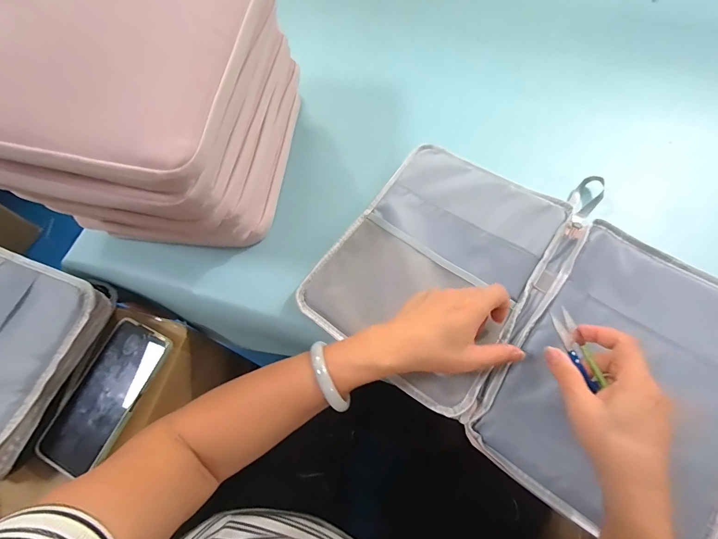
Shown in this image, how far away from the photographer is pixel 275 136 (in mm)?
446

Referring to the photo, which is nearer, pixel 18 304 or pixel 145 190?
pixel 145 190

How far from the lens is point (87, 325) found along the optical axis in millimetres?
399

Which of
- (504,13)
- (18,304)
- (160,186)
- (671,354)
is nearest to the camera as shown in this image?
(160,186)

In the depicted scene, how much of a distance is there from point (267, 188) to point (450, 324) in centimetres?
28.0

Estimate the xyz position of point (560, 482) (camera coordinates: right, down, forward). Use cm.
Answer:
(18.5, 19.5, 32.7)

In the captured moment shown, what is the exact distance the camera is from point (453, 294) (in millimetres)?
337

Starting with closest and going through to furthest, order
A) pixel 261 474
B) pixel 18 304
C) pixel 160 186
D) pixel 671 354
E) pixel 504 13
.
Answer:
1. pixel 160 186
2. pixel 671 354
3. pixel 18 304
4. pixel 261 474
5. pixel 504 13

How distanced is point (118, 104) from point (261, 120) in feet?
0.662

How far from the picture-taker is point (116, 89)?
0.432m

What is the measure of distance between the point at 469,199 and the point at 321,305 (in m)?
0.224

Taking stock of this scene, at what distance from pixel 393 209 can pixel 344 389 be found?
9.02 inches

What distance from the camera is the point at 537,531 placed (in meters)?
0.497

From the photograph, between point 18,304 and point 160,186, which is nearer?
point 160,186

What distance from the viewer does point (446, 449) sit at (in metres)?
0.594

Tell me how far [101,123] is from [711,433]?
28.74 inches

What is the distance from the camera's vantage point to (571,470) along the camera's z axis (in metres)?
0.326

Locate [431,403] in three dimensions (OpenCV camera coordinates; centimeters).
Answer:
(7.3, 13.4, 35.7)

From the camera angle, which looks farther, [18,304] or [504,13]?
[504,13]

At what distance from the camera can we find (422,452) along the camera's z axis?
0.594m

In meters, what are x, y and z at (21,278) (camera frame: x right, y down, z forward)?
(-0.387, 0.011, 0.408)

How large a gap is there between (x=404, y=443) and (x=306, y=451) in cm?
16.6

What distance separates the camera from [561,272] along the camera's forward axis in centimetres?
38.9
